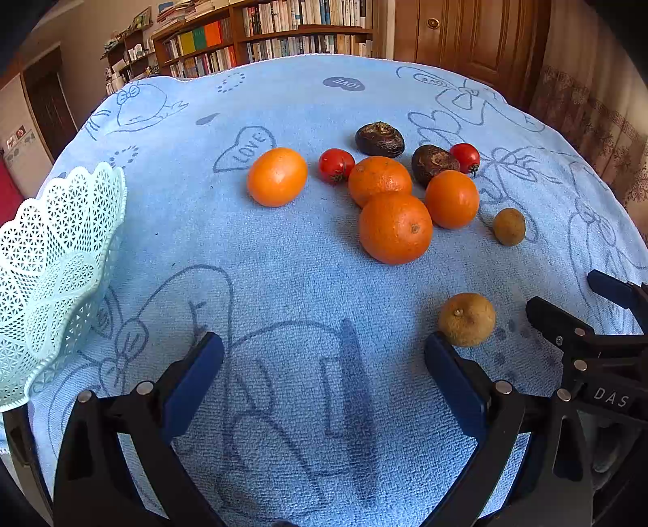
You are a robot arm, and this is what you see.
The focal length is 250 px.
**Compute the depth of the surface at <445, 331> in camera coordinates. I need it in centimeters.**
10.0 centimeters.

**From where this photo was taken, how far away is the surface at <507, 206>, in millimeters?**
159 millimeters.

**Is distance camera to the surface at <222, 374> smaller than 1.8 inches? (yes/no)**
No.

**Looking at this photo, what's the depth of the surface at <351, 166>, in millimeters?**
162 millimeters.

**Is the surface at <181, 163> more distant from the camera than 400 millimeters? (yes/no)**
No.

